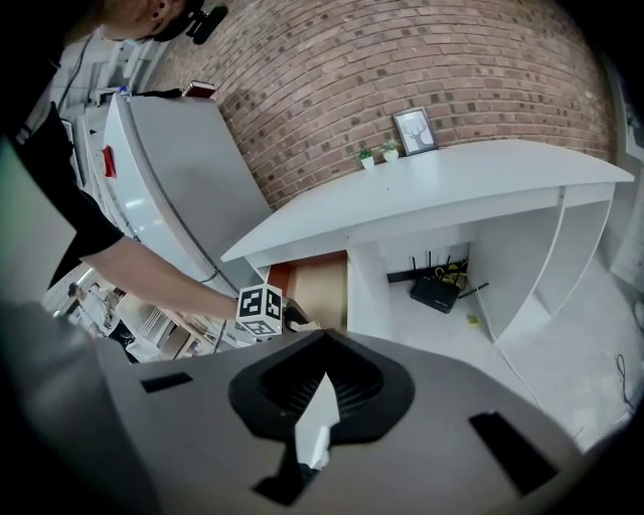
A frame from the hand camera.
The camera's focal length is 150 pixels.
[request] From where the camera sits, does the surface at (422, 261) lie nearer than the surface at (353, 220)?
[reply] no
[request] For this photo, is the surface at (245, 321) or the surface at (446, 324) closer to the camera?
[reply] the surface at (245, 321)
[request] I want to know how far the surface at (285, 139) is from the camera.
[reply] 667 mm
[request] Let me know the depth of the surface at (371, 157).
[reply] 584 mm
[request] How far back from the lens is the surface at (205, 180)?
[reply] 506 mm
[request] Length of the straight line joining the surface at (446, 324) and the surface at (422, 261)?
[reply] 394 mm
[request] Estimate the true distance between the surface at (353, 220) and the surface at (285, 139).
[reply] 766 mm
